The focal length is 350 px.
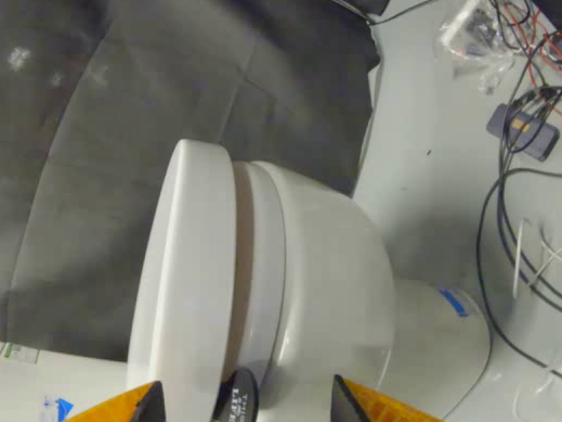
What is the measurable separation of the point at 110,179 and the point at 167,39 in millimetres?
399

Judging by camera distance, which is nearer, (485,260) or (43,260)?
(485,260)

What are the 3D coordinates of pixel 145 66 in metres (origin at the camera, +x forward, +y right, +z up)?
(0.699, -0.292, 0.381)

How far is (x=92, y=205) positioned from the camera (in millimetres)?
664

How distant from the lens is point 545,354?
0.32 metres

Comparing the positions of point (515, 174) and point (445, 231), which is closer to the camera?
point (515, 174)

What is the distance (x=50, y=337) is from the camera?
62.2 cm

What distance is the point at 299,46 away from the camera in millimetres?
817

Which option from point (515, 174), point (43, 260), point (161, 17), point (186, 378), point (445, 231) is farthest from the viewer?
point (161, 17)

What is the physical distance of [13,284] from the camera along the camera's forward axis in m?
0.59

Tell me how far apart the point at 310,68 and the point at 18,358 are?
940 millimetres

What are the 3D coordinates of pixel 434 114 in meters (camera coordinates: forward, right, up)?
(0.647, 0.310, 0.229)

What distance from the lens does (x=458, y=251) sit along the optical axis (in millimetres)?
514

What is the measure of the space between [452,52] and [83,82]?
2.450ft

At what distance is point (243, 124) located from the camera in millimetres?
777

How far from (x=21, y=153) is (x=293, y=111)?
623 millimetres

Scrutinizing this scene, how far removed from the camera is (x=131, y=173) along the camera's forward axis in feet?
2.28
